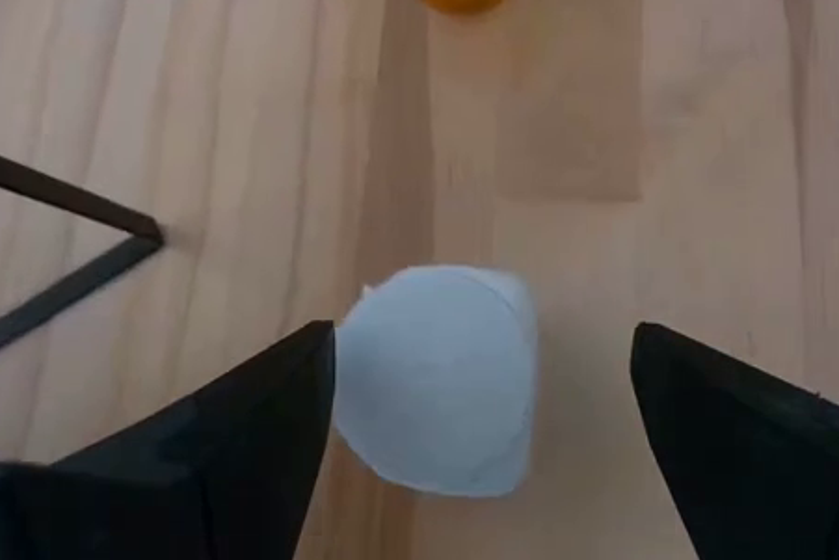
Prompt: Robot: what's my move to the white medicine bottle in my own frame, on all axes? Report lengths in mm. Just the number. Use signs: + is left and down and forward.
Response: [11, 4, -2]

